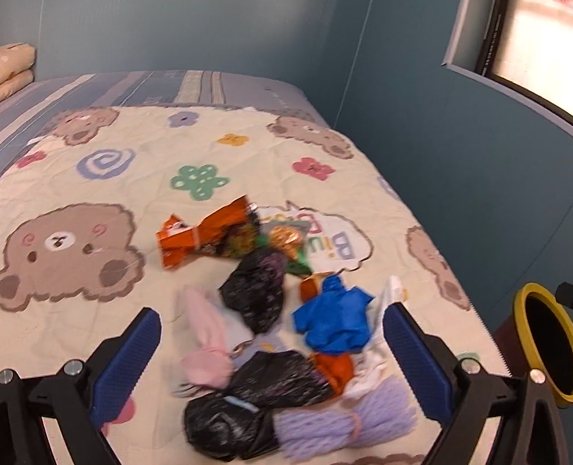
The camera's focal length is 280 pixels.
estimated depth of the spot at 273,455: 17.4 cm.
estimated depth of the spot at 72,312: 22.5 cm.
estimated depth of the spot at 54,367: 17.3 cm.
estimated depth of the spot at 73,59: 107.7 cm.
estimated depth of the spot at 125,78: 109.0 cm.
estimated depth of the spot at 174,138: 52.3 cm.
